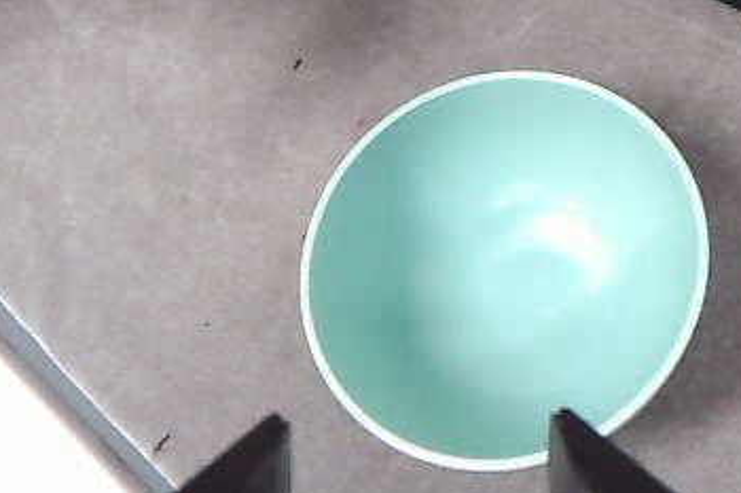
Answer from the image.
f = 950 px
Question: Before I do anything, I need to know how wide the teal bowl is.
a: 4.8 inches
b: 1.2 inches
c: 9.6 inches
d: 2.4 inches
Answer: a: 4.8 inches

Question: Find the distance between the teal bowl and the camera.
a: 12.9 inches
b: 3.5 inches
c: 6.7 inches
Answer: a: 12.9 inches

